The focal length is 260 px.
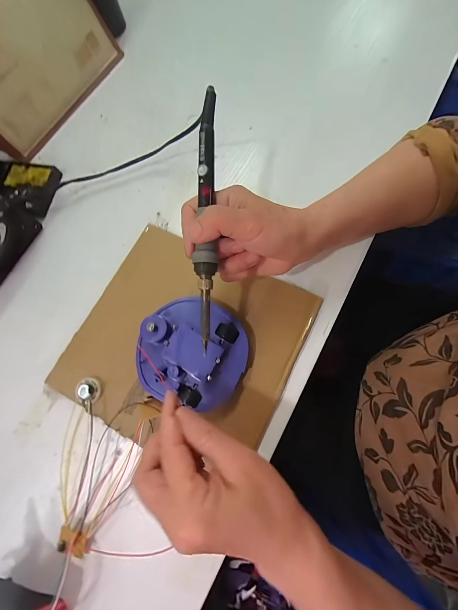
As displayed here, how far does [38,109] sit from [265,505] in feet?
1.750

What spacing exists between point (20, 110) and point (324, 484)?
2.266 feet

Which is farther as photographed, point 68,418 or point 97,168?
point 97,168

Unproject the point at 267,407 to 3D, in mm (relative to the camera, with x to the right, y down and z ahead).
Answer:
(37, 98, 254)

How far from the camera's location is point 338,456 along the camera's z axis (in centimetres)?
43.0

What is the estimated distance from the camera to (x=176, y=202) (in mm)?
325

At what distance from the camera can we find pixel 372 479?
1.031 ft

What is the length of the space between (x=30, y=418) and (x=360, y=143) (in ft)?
2.227

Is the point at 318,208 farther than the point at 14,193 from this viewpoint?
No

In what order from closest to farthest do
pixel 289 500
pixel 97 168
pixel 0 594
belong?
pixel 289 500 → pixel 0 594 → pixel 97 168

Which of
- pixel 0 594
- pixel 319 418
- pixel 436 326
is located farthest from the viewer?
pixel 319 418

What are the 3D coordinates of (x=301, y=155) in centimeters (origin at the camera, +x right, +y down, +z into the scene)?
(15.2, -31.2, 55.0)

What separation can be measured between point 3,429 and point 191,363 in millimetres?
223

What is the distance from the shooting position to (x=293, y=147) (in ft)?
1.742

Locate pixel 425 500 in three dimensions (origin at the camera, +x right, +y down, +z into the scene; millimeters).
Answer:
(200, 200, 270)

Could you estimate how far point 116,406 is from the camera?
10.65 inches

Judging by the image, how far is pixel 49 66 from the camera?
1.186 ft

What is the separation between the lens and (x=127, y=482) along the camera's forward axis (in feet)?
0.819

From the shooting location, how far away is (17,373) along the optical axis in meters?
0.303

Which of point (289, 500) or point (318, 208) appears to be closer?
point (289, 500)

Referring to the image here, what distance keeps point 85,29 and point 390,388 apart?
630 mm

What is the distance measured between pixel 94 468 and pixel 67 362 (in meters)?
0.111

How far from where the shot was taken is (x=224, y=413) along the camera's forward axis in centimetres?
25.1
